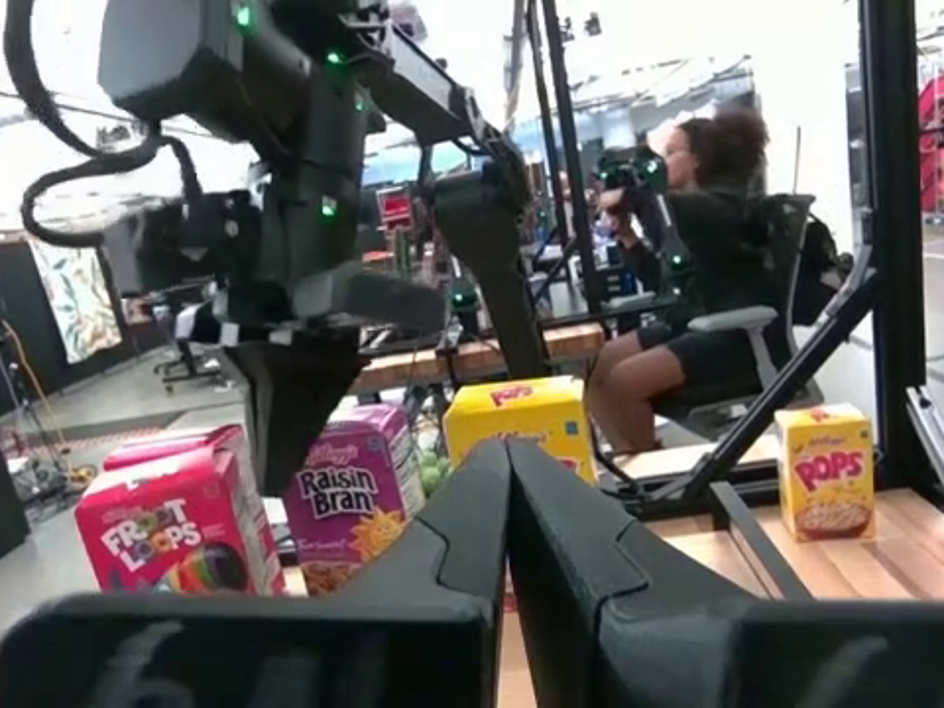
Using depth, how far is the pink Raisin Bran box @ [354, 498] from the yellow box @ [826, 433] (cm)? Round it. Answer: 46 cm
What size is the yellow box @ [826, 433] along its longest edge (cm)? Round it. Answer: 13 cm
